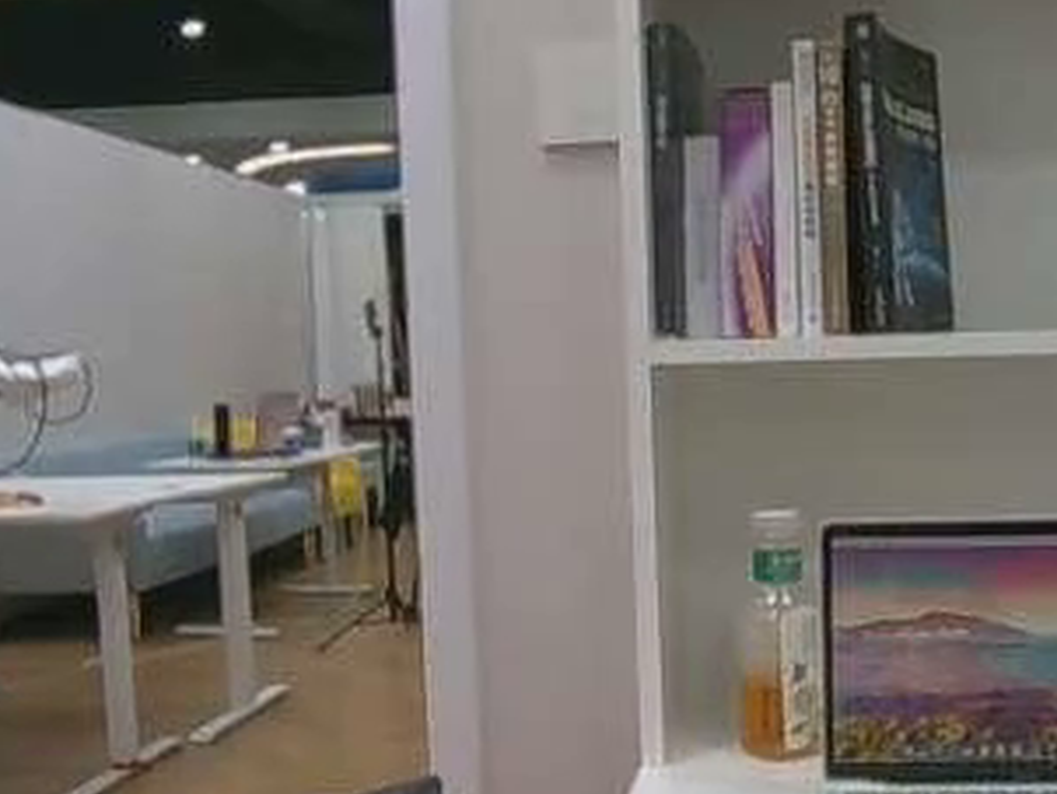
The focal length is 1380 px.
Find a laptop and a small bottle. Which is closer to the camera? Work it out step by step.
Laptop: at (1006, 659), depth: about 99.7 cm
Small bottle: at (778, 641), depth: about 111.3 cm
Comparison: 99.7 < 111.3
Answer: laptop
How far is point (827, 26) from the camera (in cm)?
127.5
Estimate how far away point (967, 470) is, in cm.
131.9
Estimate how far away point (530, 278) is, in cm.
134.1
